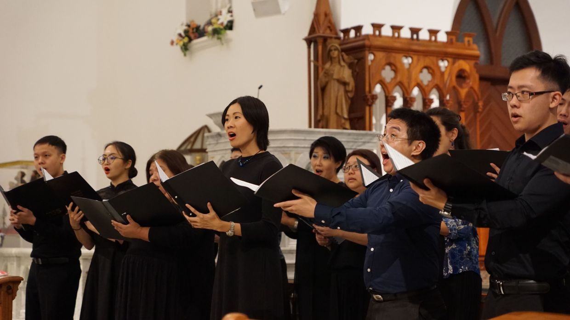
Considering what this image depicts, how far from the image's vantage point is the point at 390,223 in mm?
2793

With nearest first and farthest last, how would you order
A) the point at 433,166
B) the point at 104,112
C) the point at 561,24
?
the point at 433,166 → the point at 561,24 → the point at 104,112

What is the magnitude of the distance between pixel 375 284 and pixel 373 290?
0.10ft

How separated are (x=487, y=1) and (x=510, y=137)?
177cm

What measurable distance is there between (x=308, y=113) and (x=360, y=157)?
4200 millimetres

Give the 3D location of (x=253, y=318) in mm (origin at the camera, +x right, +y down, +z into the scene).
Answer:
(-140, 703, 3354)

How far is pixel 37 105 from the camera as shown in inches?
435

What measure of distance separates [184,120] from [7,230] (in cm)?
290

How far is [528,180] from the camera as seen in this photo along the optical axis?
2604 mm

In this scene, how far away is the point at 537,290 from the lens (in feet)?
8.36

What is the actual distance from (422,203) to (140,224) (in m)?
1.62

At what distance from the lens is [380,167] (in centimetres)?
454

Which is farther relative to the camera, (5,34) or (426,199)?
(5,34)

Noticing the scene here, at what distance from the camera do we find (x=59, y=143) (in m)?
5.06

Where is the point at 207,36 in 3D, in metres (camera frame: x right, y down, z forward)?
(-1.07, -1.71, 10.47)

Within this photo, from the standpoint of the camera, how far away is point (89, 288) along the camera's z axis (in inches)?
174

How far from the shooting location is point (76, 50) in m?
11.5

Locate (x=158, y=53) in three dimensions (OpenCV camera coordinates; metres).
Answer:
(-1.90, -1.61, 11.41)

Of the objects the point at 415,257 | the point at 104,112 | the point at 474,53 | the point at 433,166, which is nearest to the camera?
the point at 433,166

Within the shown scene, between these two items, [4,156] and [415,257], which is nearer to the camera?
[415,257]

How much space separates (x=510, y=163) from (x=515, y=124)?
144 millimetres

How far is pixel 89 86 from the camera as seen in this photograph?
1165 cm
